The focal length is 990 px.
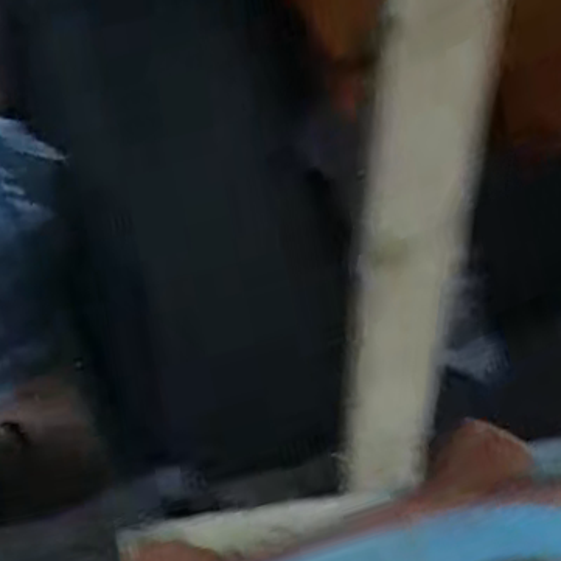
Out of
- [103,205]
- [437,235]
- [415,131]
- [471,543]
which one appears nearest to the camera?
[415,131]

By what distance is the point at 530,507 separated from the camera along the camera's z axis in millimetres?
505

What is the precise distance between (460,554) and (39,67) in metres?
0.859

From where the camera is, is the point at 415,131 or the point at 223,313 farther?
the point at 223,313

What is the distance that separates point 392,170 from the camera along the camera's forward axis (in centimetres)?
36.4

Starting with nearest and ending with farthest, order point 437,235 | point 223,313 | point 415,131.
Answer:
point 415,131 → point 437,235 → point 223,313

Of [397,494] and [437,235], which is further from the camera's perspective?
[397,494]

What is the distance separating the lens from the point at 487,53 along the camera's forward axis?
0.343 metres

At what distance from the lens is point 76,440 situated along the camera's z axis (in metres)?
1.361

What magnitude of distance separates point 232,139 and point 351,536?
0.751 metres

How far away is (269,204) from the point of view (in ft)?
4.048

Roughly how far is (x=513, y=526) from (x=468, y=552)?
0.028 metres

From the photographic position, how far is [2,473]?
1353mm

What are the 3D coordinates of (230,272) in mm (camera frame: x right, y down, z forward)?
(-63, -9, 1262)

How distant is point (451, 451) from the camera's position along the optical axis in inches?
21.48

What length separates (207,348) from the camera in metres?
1.324

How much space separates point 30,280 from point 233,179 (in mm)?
269

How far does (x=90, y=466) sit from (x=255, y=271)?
1.255 feet

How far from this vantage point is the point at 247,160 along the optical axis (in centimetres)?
119.7

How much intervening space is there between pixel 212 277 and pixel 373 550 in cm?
79.3

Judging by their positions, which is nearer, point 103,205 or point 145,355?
point 103,205

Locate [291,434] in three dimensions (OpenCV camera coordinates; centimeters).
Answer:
(1.6, 22.1, 141.5)

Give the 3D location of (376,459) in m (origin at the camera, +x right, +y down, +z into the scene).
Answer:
(0.049, 0.091, 0.499)
